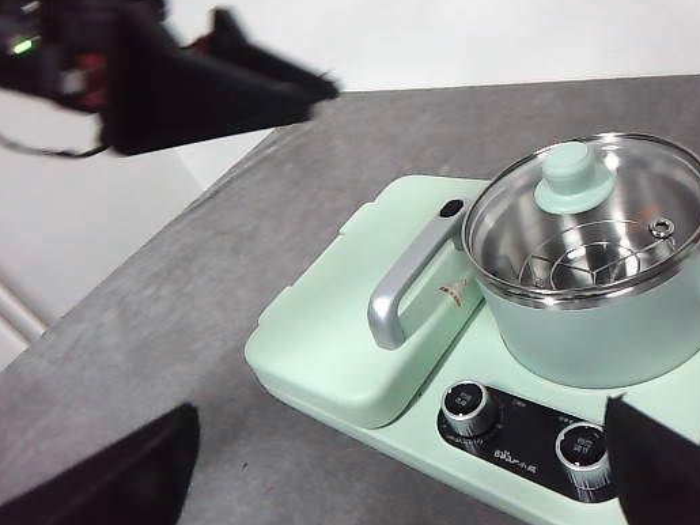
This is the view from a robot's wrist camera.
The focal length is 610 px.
Input: Distance between end-effector fingertips and the lid at (590, 221)?
Output: 29.3 cm
